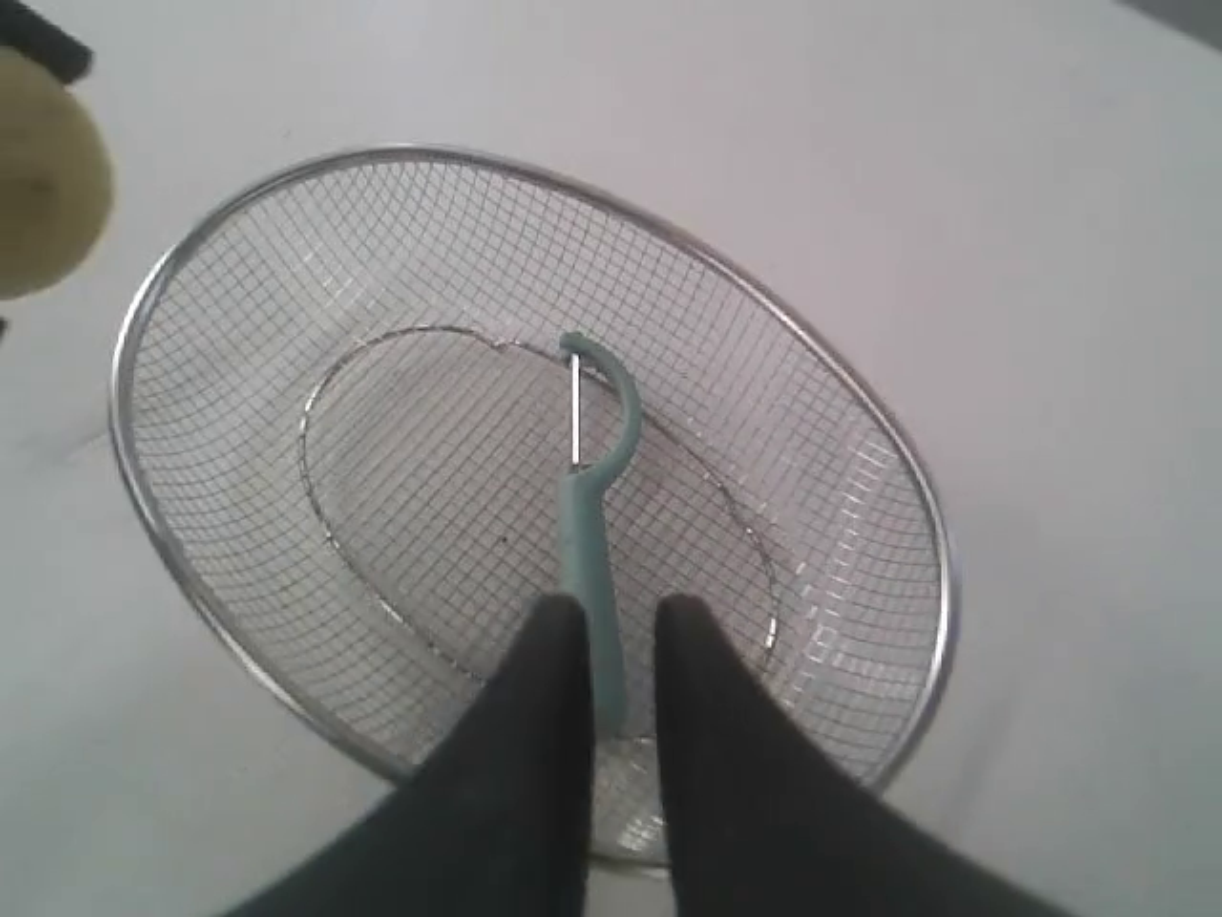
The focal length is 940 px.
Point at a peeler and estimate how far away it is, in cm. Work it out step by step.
Pixel: (587, 518)
Opposite edges: (598, 738), (602, 346)
Apparent size = sqrt((602 - 598)^2 + (738 - 346)^2) = 392 px
Physical size: about 15.7 cm
Depth = focal length * physical size / apparent size = 940 * 15.7 / 392 = 37.6 cm
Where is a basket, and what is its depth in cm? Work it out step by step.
Pixel: (936, 554)
Opposite edges: (174, 247), (899, 766)
Apparent size = sqrt((899 - 174)^2 + (766 - 247)^2) = 892 px
Physical size: about 30.9 cm
Depth = focal length * physical size / apparent size = 940 * 30.9 / 892 = 32.6 cm
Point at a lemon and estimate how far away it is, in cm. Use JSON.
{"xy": [39, 172], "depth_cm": 18.9}
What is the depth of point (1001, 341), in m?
0.43
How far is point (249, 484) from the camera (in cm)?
38.0
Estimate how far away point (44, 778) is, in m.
0.33
